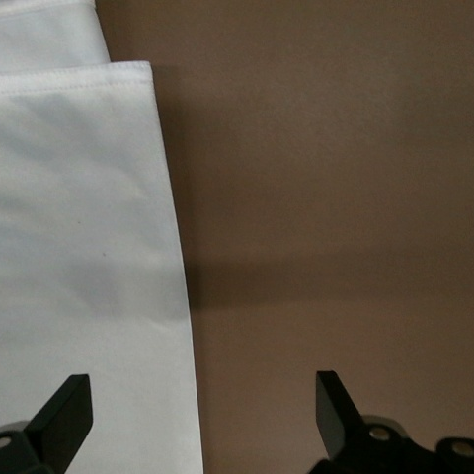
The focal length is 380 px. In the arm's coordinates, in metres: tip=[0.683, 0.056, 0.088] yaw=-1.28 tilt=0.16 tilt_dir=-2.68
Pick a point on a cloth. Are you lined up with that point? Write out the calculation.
Cloth: pixel (48, 274)
Spot straight below the gripper: (208, 293)
Offset right in the image ≈ -0.099 m
Offset up in the image ≈ 0.018 m
Image right, in the arm's axes = (cos(yaw), sin(yaw)) = (cos(-1.28), sin(-1.28)) = (0.287, -0.958)
Image up, in the arm's axes = (-sin(yaw), cos(yaw)) = (0.958, 0.287)
Move = offset right · image right + offset up · image up = -0.099 · (0.287, -0.958) + 0.018 · (0.958, 0.287) = (-0.011, 0.100) m
New position = tip + move = (0.683, 0.056) + (-0.011, 0.100) = (0.672, 0.156) m
Distance to move = √((-0.011)² + 0.100²) = 0.101 m
Lined up (within 0.02 m)? 0.101 ≥ 0.02, so no
